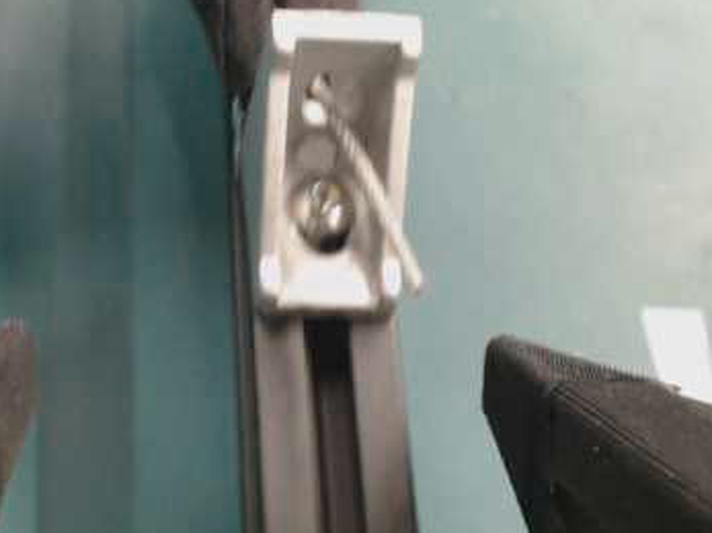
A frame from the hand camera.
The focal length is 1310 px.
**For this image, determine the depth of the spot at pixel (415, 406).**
8.3 in

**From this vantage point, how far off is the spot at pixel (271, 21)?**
6.4 in

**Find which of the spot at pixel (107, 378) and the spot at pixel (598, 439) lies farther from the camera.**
The spot at pixel (107, 378)

